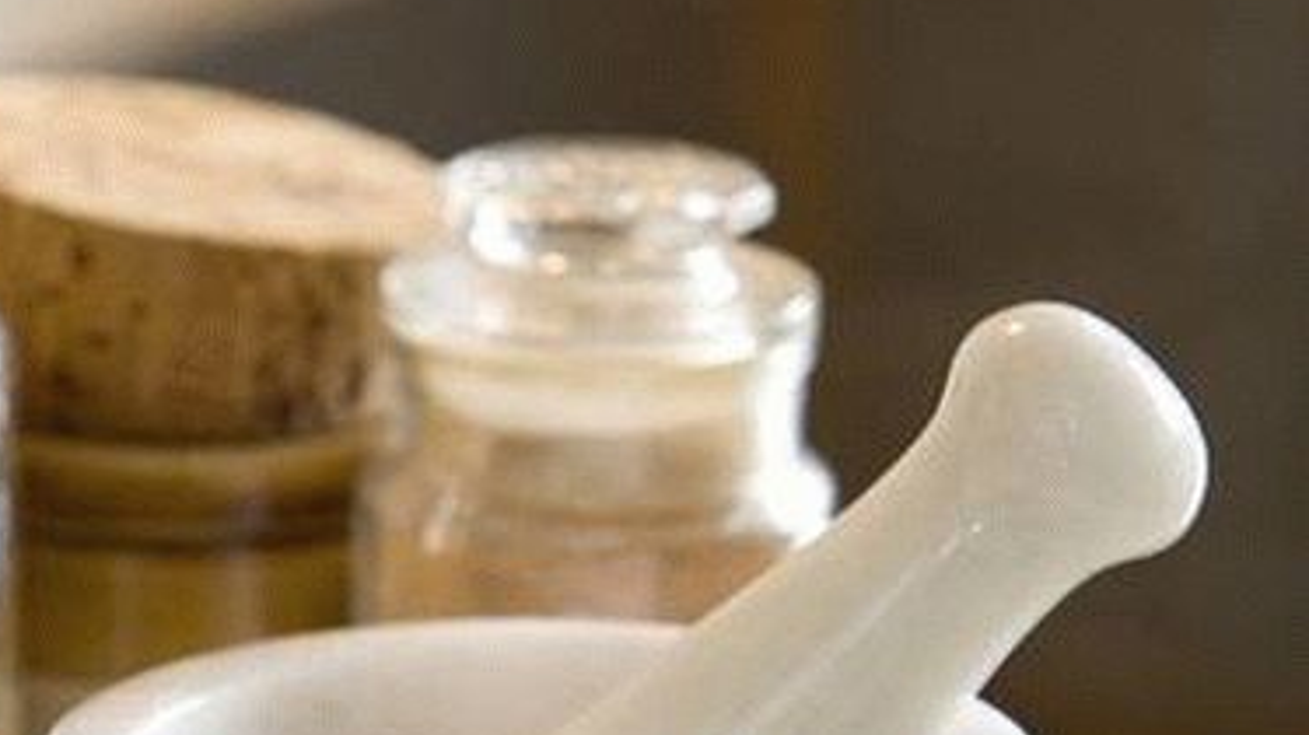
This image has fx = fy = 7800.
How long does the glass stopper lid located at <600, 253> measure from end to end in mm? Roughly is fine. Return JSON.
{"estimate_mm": 52}

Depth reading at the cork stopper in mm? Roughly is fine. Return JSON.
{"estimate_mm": 982}

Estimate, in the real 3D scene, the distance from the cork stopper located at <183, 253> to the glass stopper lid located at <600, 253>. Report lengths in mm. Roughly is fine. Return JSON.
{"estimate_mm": 52}

